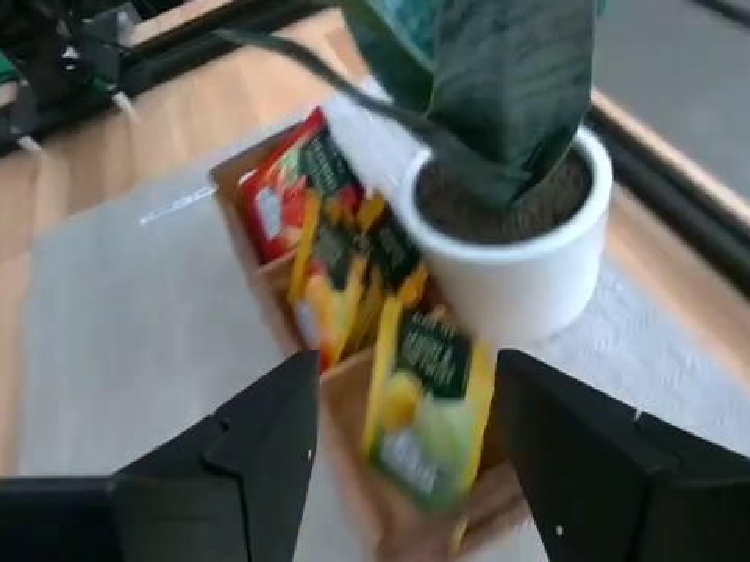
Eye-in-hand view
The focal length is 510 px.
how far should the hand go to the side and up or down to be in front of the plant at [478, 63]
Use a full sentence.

In the plane perpendicular to the gripper's axis, the tool must move to align with the plant at [478, 63] by 0.022m to the right and 0.064m up.

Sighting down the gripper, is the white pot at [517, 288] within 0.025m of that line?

nope

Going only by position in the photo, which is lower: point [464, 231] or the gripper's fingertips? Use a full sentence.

The gripper's fingertips are lower in the photo.

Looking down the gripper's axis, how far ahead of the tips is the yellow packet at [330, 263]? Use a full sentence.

Along where the gripper points, the separation between its tips and the yellow packet at [330, 263] is 0.123m.

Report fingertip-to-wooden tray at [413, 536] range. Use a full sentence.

The wooden tray at [413, 536] lies roughly 0.102m from the fingertips.

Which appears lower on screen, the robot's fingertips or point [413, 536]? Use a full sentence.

Point [413, 536] is lower in the photo.

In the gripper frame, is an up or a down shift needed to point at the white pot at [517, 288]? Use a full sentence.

In the end effector's frame, the vertical direction toward the white pot at [517, 288] is down.

